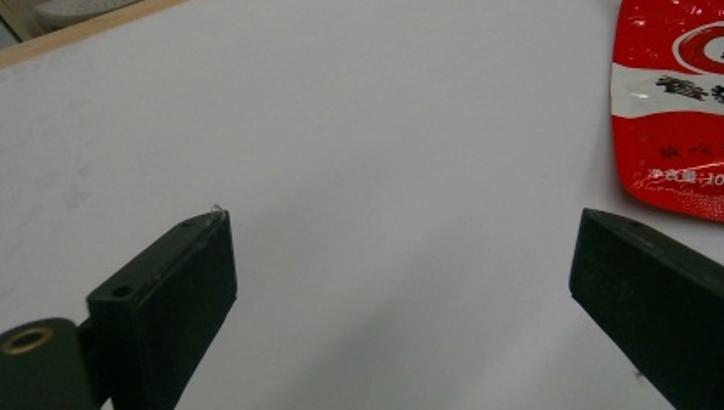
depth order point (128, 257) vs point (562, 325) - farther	Point (128, 257).
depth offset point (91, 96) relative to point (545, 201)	78 mm.
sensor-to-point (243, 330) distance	158 mm.
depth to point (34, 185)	216 mm.
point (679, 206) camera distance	169 mm.
